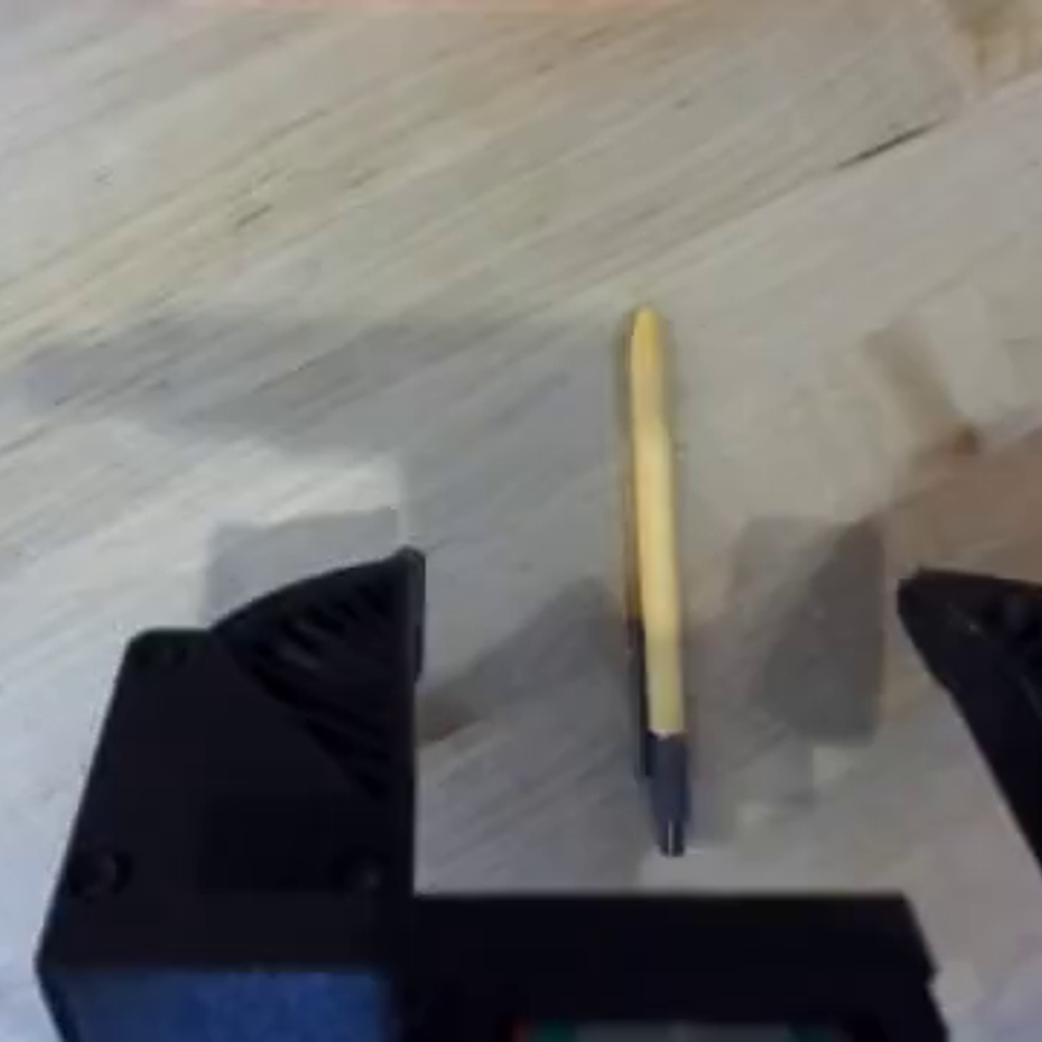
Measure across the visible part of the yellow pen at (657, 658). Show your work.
Actual span ≈ 14.6 cm
Edges: (645, 307), (664, 851)
Span in the image = sqrt((664 - 645)^2 + (851 - 307)^2) = 544 px
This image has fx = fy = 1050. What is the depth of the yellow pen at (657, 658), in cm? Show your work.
Depth = focal length * actual span / span in the image = 1050 * 14.6 / 544 = 28.2 cm
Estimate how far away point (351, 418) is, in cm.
27.8
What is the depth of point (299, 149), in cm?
27.6
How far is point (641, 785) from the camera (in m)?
0.289
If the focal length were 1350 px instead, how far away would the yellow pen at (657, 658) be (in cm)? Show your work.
Depth = focal length * actual span / span in the image = 1350 * 14.6 / 544 = 36.2 cm
